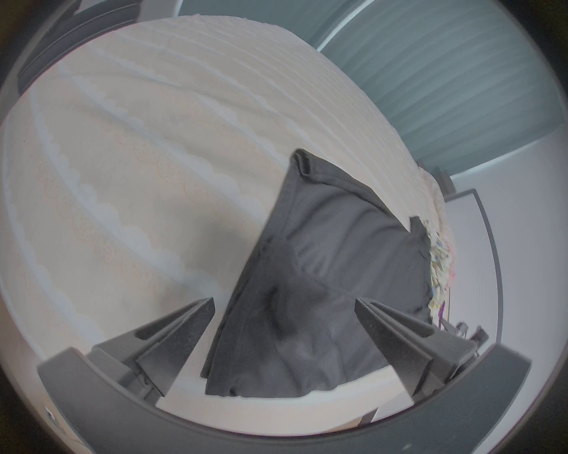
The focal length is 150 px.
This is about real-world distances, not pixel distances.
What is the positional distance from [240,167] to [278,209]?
0.06 m

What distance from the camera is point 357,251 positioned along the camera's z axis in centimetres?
19.6

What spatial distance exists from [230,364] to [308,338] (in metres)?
0.07

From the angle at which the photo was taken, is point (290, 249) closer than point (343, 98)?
Yes

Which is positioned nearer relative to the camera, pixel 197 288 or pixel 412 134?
pixel 197 288

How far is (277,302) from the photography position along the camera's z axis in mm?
117

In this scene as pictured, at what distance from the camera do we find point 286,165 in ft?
0.57

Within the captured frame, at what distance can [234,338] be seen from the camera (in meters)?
0.09

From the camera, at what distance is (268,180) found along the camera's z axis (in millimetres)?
154

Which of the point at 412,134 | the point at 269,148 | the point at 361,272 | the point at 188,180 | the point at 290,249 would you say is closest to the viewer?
the point at 188,180

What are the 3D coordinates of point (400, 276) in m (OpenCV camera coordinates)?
(0.243, 0.103, 0.264)

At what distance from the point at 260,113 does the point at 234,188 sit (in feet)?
0.42

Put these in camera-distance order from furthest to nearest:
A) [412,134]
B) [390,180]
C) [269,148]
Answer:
[412,134]
[390,180]
[269,148]

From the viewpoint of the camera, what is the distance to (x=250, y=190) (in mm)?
140

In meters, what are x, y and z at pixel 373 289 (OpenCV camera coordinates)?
(0.132, 0.093, 0.197)

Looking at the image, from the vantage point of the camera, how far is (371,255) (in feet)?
0.70

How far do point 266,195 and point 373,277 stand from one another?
193mm

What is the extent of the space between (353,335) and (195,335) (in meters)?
0.17

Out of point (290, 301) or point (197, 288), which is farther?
point (290, 301)

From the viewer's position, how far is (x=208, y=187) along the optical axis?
0.391ft

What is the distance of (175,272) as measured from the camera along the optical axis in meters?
0.09

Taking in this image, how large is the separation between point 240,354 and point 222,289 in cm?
5.1

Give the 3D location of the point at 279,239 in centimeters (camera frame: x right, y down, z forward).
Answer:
(-0.4, 1.2, 13.8)
